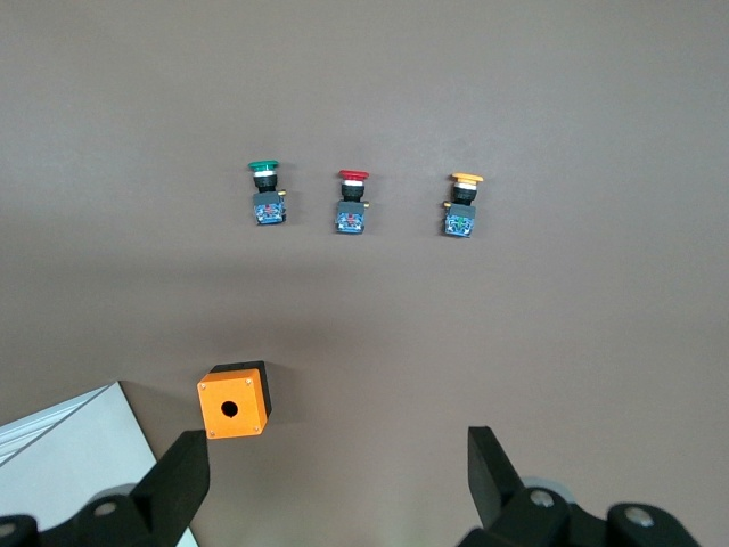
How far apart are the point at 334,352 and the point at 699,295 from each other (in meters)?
0.499

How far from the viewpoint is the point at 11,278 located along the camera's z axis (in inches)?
23.53

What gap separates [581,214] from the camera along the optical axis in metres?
0.571

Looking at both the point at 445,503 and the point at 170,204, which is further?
the point at 445,503

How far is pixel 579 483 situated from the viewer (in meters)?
0.637

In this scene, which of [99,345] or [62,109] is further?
[99,345]

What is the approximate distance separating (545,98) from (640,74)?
0.392 feet

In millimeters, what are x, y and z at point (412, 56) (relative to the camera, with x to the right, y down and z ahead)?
(56, -270, 541)

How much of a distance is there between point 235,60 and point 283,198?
180 millimetres

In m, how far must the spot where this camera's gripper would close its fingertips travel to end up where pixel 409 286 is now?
0.435

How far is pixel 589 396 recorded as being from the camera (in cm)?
61.3

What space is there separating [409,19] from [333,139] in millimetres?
170

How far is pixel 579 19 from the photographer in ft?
1.739

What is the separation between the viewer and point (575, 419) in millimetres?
620

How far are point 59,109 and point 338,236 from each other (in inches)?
15.42

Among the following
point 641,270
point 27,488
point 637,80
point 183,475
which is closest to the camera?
point 183,475

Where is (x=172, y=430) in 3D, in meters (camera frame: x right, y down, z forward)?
(-0.281, 0.224, 0.632)

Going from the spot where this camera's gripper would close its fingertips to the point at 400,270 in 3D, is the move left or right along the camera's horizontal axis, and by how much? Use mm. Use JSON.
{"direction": "right", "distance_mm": 55}

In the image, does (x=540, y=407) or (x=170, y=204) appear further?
(x=540, y=407)

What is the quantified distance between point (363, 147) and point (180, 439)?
47.6 centimetres

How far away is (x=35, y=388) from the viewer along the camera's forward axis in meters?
0.625

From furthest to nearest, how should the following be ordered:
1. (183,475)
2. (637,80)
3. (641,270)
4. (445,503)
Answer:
(445,503), (641,270), (637,80), (183,475)

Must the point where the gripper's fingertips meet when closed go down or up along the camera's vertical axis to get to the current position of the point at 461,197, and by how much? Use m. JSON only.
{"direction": "up", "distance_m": 0.156}

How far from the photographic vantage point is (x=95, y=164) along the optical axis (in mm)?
570

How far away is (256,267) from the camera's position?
590 mm

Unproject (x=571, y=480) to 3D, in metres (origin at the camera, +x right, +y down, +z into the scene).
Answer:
(0.297, 0.299, 0.636)

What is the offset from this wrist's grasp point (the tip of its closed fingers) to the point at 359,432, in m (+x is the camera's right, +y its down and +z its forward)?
(-0.001, 0.165, 0.465)
